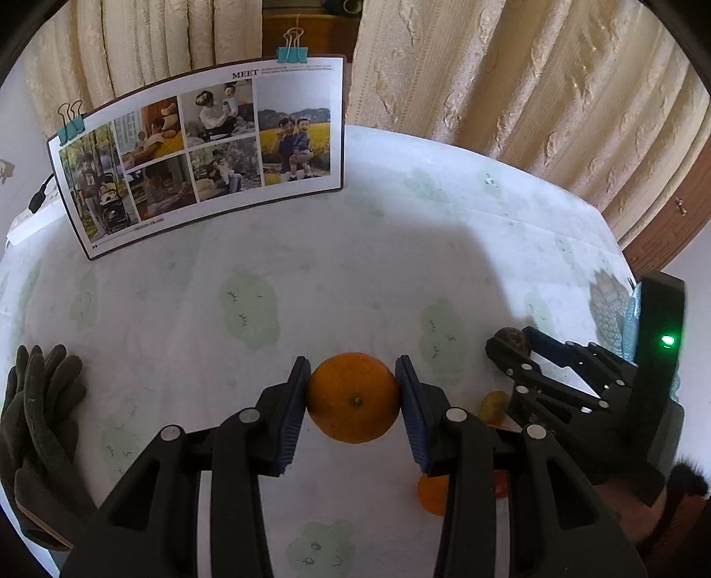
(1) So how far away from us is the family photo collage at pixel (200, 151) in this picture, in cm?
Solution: Around 18.8 cm.
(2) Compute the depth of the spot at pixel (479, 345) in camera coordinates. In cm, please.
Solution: Around 21.1 cm.
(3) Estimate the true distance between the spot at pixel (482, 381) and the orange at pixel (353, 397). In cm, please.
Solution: Around 14.6 cm.
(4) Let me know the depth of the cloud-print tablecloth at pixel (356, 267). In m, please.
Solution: Around 0.229 m.
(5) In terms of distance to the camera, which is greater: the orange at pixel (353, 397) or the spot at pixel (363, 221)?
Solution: The spot at pixel (363, 221).
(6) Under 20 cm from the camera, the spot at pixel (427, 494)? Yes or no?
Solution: Yes.
